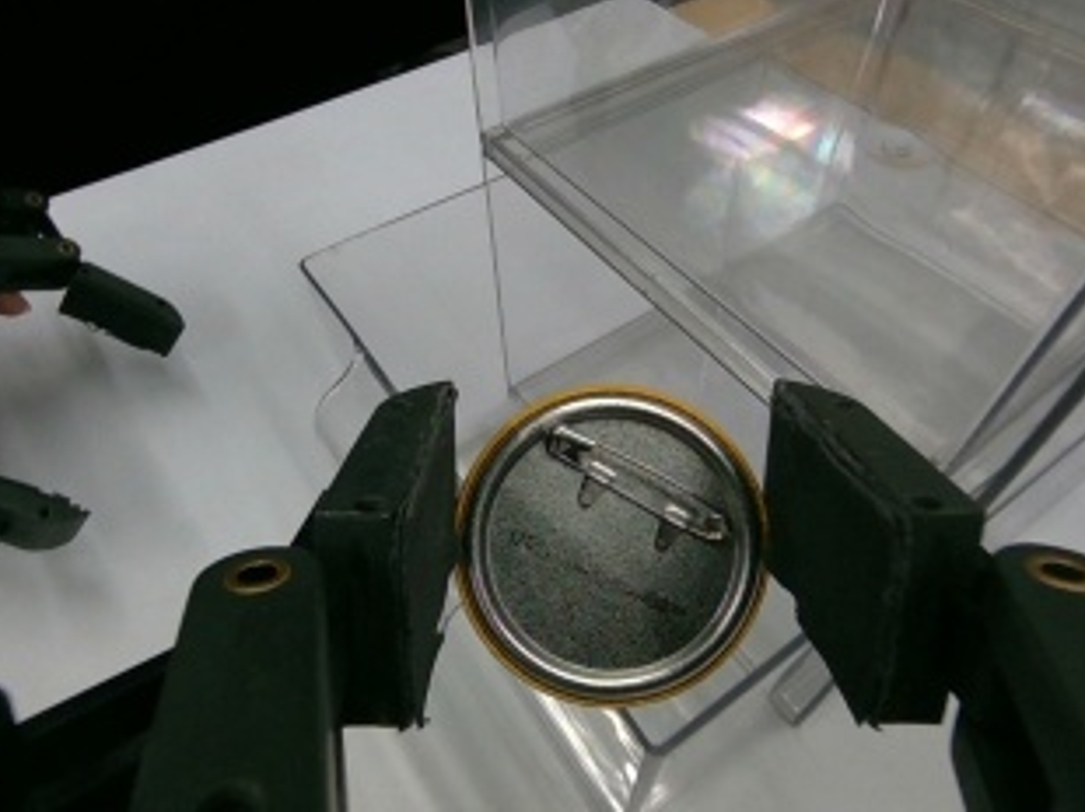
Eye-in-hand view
grip width for the round metal-backed pin badge: 36 millimeters
the round metal-backed pin badge depth: 94 millimeters
